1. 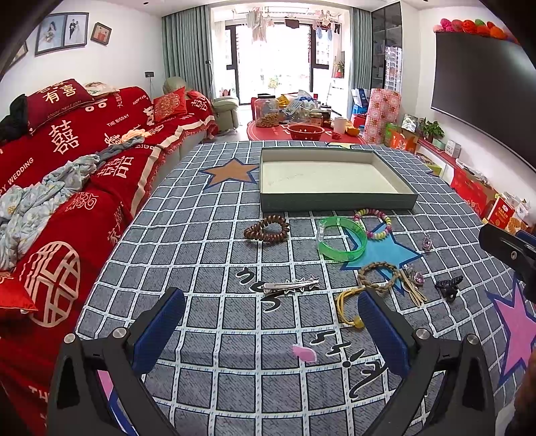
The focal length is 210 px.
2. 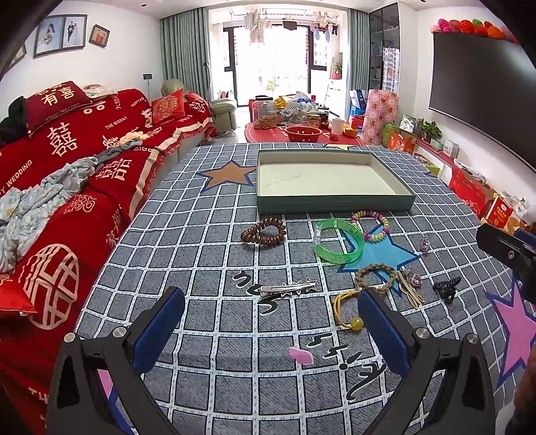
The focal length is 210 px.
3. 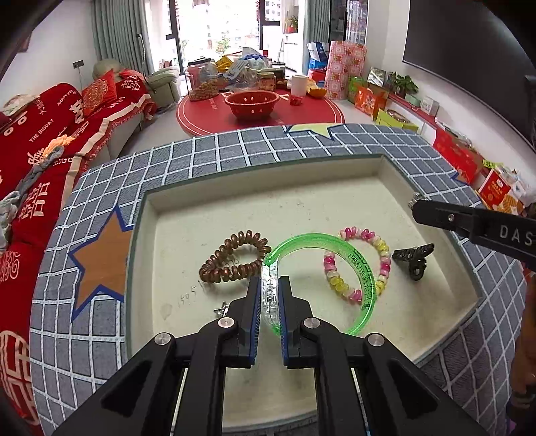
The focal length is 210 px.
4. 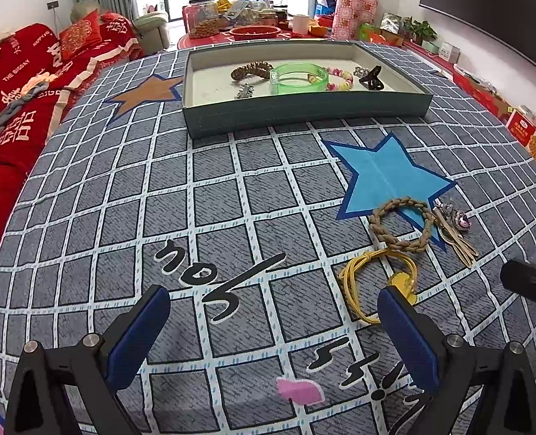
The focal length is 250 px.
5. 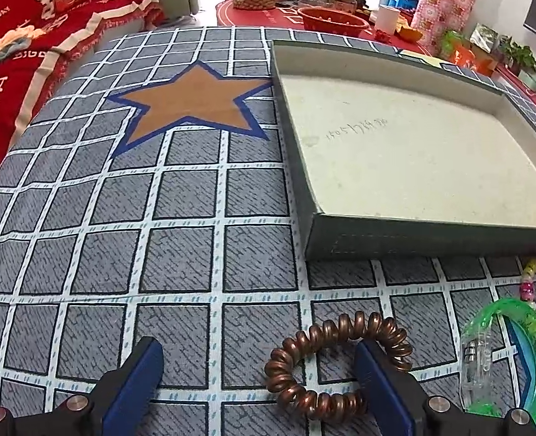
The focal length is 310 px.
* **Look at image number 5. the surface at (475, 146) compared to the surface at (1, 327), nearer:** the surface at (1, 327)
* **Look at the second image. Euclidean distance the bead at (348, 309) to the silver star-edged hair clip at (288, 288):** 0.07 meters
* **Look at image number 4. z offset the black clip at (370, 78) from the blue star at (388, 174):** 0.08 meters
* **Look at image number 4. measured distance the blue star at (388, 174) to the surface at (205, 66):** 0.32 meters
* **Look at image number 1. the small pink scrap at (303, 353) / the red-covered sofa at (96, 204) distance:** 0.90 meters
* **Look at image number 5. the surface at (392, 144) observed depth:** 0.21 meters
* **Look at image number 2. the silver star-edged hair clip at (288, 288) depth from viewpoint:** 0.22 meters
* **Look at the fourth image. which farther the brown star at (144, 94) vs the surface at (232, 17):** the surface at (232, 17)
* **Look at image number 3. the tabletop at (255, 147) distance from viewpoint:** 0.29 meters
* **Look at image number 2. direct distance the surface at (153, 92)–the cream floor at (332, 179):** 3.17 meters
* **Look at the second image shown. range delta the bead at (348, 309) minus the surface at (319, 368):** 0.05 meters
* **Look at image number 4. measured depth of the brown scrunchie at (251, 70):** 0.28 meters
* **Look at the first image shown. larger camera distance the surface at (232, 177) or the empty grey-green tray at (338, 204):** the surface at (232, 177)
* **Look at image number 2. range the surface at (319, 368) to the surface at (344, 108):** 3.75 meters
